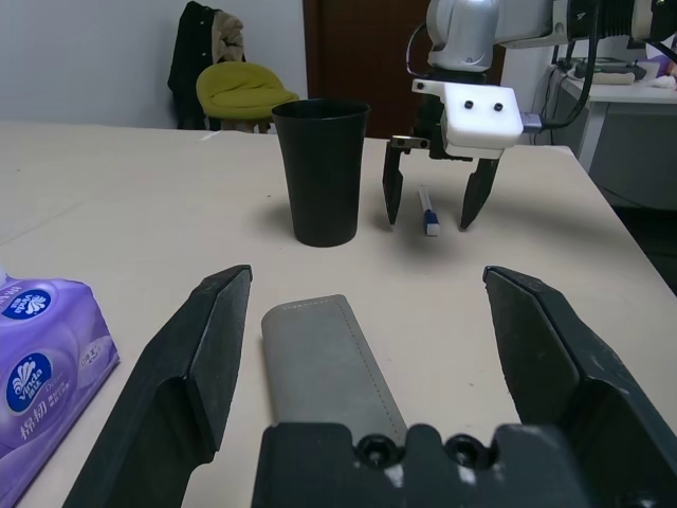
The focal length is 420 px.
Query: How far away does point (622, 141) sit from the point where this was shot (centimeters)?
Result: about 183 cm
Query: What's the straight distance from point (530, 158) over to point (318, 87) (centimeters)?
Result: about 174 cm
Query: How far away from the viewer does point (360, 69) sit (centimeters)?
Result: about 203 cm
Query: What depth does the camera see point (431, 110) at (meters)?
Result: about 0.33 m
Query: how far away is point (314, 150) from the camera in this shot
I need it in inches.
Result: about 13 in
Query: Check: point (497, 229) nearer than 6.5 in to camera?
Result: no
